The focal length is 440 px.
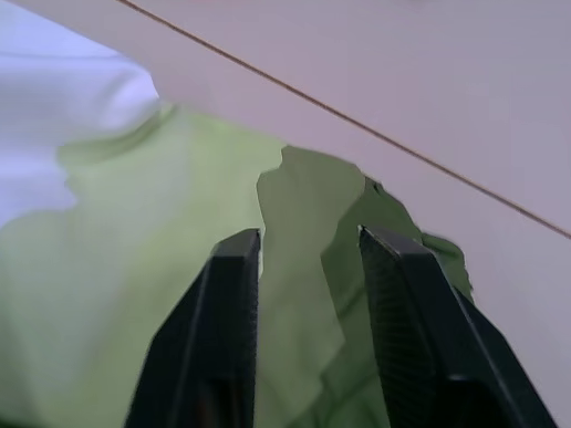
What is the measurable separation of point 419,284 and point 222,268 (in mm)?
33

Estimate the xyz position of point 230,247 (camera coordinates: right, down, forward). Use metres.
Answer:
(-0.010, 0.006, 0.084)

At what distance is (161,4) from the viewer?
20.9 cm

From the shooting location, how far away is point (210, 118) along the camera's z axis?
17.3 centimetres

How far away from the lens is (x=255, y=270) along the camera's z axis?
8.7 centimetres

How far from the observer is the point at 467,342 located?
0.213ft

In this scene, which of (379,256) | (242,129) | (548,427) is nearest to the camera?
(548,427)

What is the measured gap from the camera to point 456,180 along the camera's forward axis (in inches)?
7.88

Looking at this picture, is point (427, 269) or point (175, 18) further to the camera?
point (175, 18)

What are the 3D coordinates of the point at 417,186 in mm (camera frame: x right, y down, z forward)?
(57, -12, 191)

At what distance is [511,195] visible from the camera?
0.675 ft

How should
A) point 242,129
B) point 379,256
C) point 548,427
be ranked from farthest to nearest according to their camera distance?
point 242,129
point 379,256
point 548,427

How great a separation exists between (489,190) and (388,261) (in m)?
0.146

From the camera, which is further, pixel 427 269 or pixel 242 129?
pixel 242 129

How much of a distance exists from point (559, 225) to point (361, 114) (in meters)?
0.105

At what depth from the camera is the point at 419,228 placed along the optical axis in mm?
179

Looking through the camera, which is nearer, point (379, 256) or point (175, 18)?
point (379, 256)

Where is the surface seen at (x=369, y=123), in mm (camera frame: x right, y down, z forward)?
(39, -42, 203)

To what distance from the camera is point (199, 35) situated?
0.670 ft

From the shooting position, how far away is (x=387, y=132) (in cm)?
20.3
